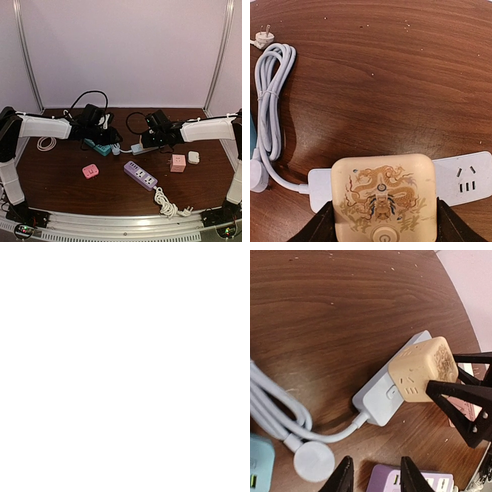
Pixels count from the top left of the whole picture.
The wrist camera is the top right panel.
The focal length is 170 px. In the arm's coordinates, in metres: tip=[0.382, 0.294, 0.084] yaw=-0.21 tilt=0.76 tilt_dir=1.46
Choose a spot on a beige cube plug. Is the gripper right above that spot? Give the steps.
Beige cube plug: at (383, 194)
Going straight down, the gripper lands at: (384, 211)
Error right in the picture ≈ 0.001 m
Error up in the picture ≈ 0.013 m
Picture right, in the arm's axes = (cos(yaw), sin(yaw)) = (cos(-0.21), sin(-0.21)) = (0.978, -0.208)
Picture up, in the arm's axes = (-sin(yaw), cos(yaw)) = (0.208, 0.978)
Move = error right * picture right + error up * picture up = 0.001 * (0.978, -0.208) + 0.013 * (0.208, 0.978) = (0.004, 0.013) m
New position = tip + move = (0.382, 0.294) + (0.004, 0.013) = (0.386, 0.307) m
Distance to move = sqrt(0.004^2 + 0.013^2) = 0.014 m
Lined up (within 0.02 m)? 0.014 < 0.02, so yes
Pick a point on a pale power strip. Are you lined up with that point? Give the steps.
Pale power strip: at (465, 179)
Going straight down, the gripper lands at: (384, 211)
Error right in the picture ≈ 0.068 m
Error up in the picture ≈ 0.015 m
Picture right, in the arm's axes = (cos(yaw), sin(yaw)) = (cos(-0.21), sin(-0.21)) = (0.978, -0.208)
Picture up, in the arm's axes = (-sin(yaw), cos(yaw)) = (0.208, 0.978)
Move = error right * picture right + error up * picture up = 0.068 * (0.978, -0.208) + 0.015 * (0.208, 0.978) = (0.070, 0.001) m
New position = tip + move = (0.382, 0.294) + (0.070, 0.001) = (0.452, 0.295) m
Distance to move = sqrt(0.070^2 + 0.001^2) = 0.070 m
Lined up (within 0.02 m)? 0.070 >= 0.02, so no
